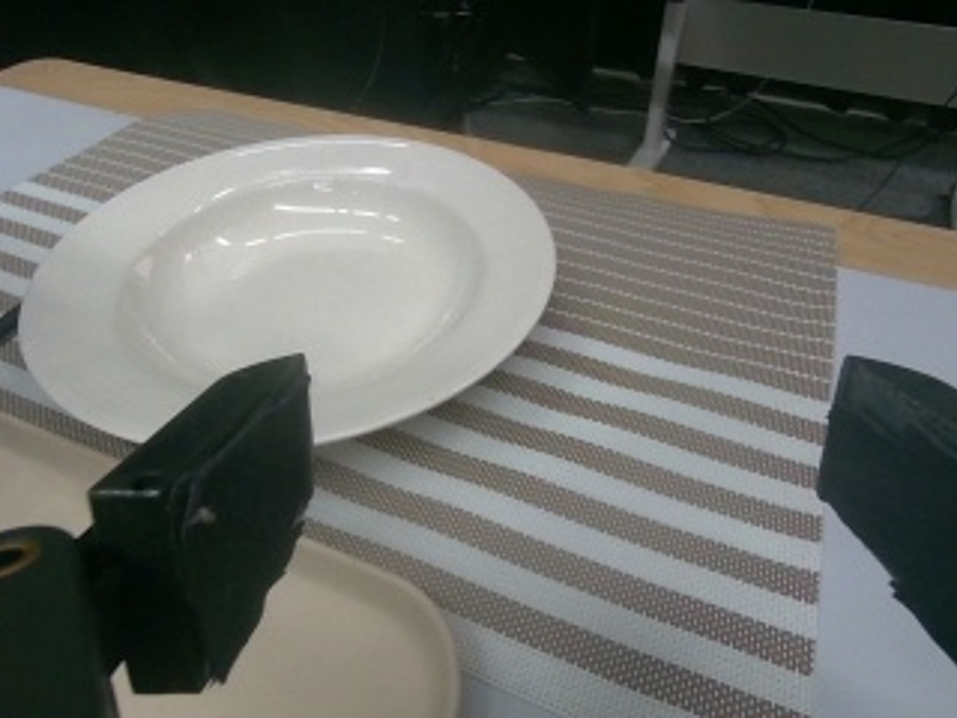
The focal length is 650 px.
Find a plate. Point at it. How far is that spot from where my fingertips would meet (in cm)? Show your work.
Where the fingertips would meet: at (553, 396), depth ≈ 11.2 cm
Plate: at (345, 249), depth ≈ 31.9 cm
Forward = object depth - fingertip depth = 31.9 - 11.2 = 20.7 cm
Right of the fingertips ≈ -8.5 cm
Down from the fingertips ≈ -6.0 cm
Straight-line distance = sqrt(forward^2 + right^2 + down^2) = sqrt(20.7^2 + (-8.5)^2 + (-6.0)^2) = 23.2 cm
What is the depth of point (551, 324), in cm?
29.4
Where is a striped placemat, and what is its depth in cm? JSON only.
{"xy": [587, 501], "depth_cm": 22.7}
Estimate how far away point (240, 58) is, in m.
1.415
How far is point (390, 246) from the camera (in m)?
0.318
